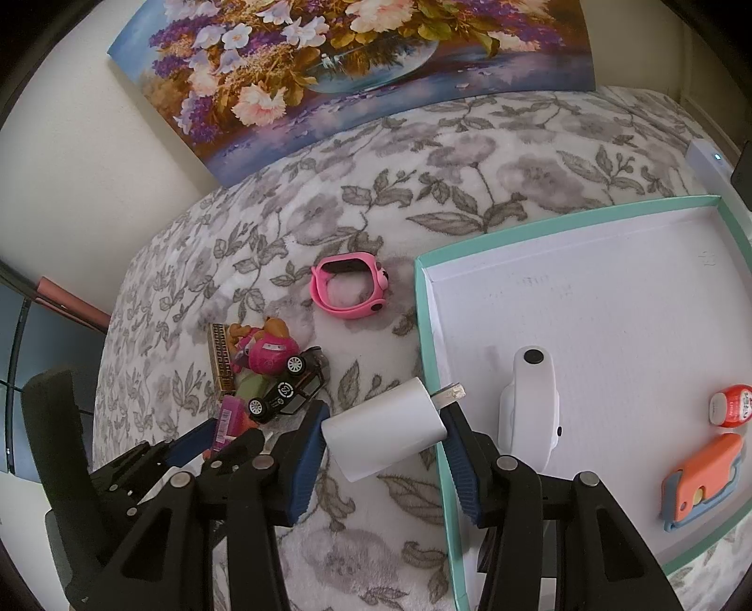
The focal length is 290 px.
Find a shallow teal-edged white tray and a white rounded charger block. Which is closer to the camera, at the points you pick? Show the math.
Shallow teal-edged white tray: pixel (426, 329), depth ≈ 15.8 cm
White rounded charger block: pixel (383, 430), depth ≈ 9.7 cm
Compare the depths: 9.7 < 15.8
Closer: white rounded charger block
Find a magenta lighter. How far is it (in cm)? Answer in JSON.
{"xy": [226, 421], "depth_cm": 19.1}
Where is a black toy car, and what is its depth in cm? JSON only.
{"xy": [289, 388], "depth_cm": 18.2}
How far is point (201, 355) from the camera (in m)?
0.28
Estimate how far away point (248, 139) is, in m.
0.32
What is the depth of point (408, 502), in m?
0.15
